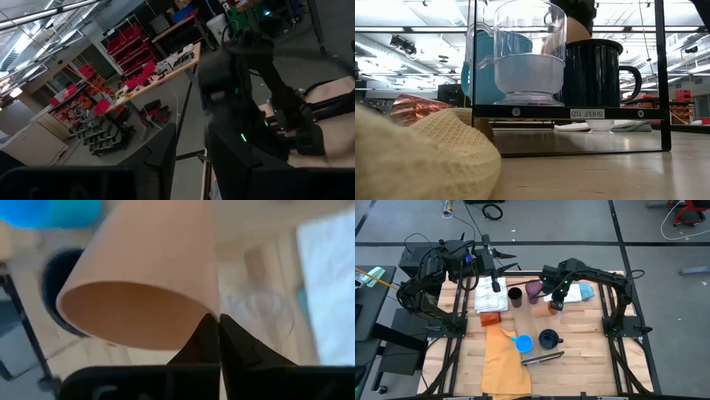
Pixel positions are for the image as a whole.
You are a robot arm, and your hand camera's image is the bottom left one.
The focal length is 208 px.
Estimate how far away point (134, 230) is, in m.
0.100
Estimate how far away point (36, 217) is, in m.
0.231
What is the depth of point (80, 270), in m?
0.090
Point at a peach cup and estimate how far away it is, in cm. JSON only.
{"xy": [149, 266], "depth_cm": 8.7}
